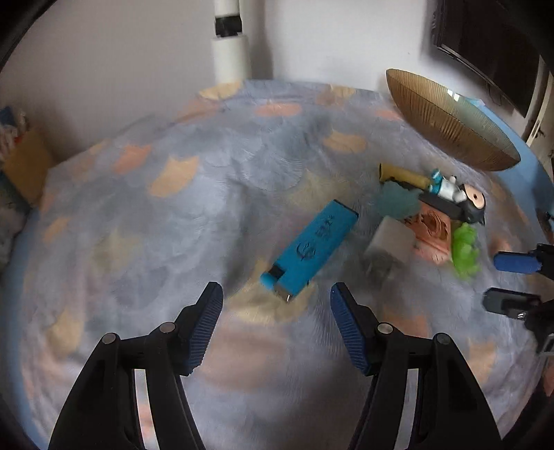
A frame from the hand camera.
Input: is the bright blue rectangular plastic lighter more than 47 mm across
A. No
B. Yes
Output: A. No
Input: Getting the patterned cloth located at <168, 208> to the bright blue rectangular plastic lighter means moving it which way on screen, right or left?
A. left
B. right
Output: B. right
